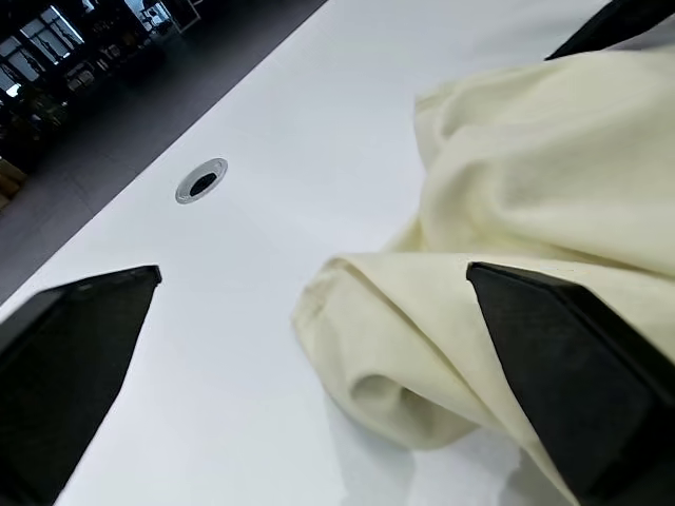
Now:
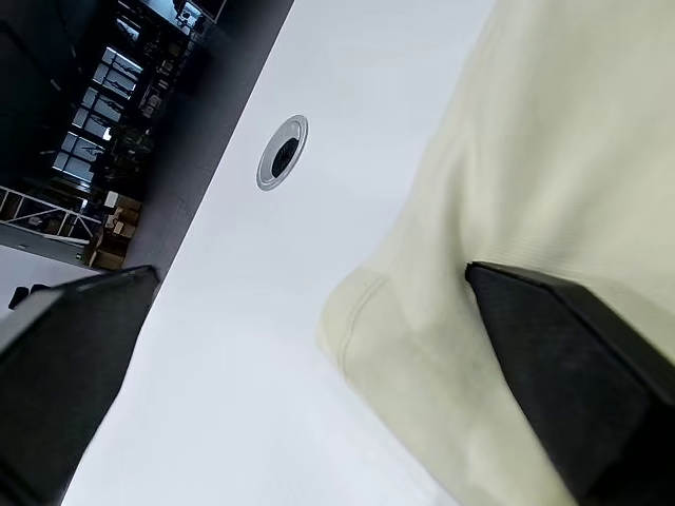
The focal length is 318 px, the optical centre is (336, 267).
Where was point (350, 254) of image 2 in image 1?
[230, 267]
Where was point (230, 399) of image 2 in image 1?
hidden
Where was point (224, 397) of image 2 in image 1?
hidden
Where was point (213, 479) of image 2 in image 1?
hidden
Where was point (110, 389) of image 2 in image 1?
on the gripper
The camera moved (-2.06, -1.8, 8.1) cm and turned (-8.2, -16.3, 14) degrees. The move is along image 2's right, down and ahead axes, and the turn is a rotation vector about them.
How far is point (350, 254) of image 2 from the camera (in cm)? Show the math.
Same point in image 1: (230, 267)
Lens distortion: small
With the camera's turn undone = (230, 267) rotated by (8.2, 16.3, -14) degrees = (321, 236)
Shift in x = 321 − 350 = -29 px
Pixels from centre = 321 − 336 = -15 px
Depth = (focal length × move right − pixels from centre × move ahead) / shift = (318 × (-2.06) − (-15) × 8.1) / (-29) = (-655.08 − (-121.5)) / (-29) = -533.58 / (-29) = 18.4 cm
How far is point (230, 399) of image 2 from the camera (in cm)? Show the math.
Same point in image 1: hidden, so can't triangulate
Depth by eye ≈ 23.1 cm
